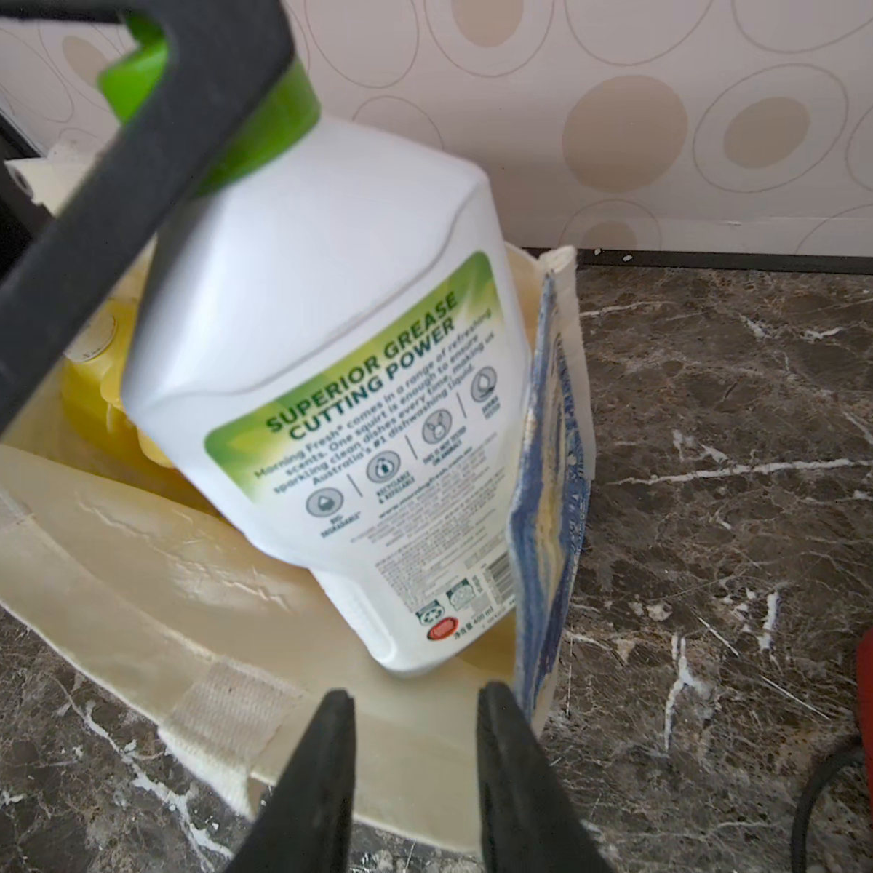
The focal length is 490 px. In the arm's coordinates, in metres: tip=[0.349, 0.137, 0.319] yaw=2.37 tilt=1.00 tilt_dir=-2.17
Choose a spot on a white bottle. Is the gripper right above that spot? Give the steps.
White bottle: at (327, 371)
Spot straight below the gripper: (524, 726)
Gap right in the image: about -0.004 m
Gap up in the image: about 0.046 m
Image right, in the arm's axes = (cos(yaw), sin(yaw)) = (cos(2.37), sin(2.37)) = (-0.717, 0.697)
Image up, in the arm's axes = (-sin(yaw), cos(yaw)) = (-0.697, -0.717)
Move = gap right * image right + gap up * image up = -0.004 * (-0.717, 0.697) + 0.046 * (-0.697, -0.717) = (-0.029, -0.036) m
New position = tip + move = (0.349, 0.137) + (-0.029, -0.036) = (0.320, 0.101) m
Length of the move = sqrt((-0.029)^2 + (-0.036)^2) = 0.046 m
Lined up (within 0.02 m)? 0.046 >= 0.02, so no
